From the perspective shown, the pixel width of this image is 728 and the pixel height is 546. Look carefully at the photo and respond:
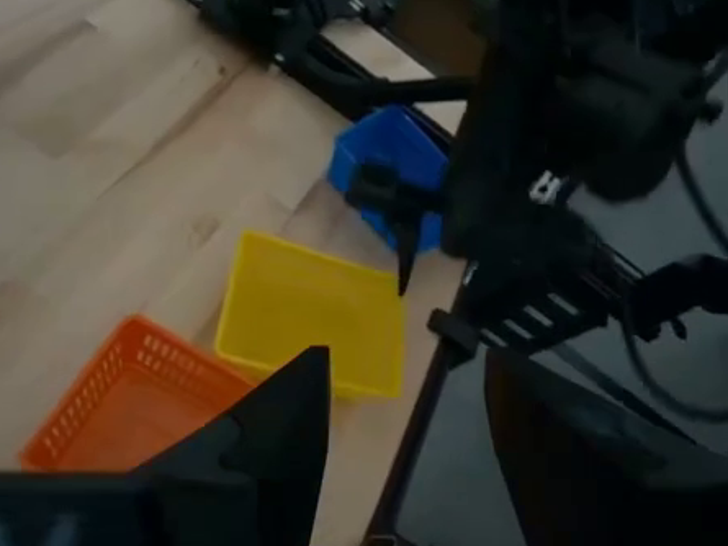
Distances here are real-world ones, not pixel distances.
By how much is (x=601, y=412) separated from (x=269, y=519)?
0.156 ft

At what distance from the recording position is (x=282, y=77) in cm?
62.1

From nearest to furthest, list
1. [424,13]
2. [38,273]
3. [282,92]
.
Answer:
[38,273]
[282,92]
[424,13]

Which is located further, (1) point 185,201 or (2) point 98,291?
(1) point 185,201

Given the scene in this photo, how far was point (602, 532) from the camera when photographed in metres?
0.06

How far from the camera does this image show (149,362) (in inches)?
15.31

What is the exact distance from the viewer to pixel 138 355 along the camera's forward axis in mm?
386

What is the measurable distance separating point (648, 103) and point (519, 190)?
0.09 meters

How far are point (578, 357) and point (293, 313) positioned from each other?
1.77 meters

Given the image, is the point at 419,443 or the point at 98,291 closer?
the point at 98,291

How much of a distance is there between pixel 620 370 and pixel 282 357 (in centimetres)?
197.2

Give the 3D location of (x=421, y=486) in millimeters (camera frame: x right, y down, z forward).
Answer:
(152, 567, 1394)

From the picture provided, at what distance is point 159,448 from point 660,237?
115.66 inches

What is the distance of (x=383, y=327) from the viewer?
48.0cm

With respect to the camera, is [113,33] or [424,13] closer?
[113,33]

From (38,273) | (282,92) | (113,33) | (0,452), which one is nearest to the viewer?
(0,452)

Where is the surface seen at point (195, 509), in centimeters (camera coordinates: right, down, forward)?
(-1.3, 1.9, 4.1)

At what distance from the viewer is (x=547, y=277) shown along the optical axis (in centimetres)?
68.5

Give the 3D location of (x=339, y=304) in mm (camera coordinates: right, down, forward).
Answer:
(-23, 30, 502)

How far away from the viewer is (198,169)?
51.1cm

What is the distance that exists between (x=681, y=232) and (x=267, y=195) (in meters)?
2.98

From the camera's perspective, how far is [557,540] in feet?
0.25

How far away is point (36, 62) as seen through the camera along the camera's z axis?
482mm
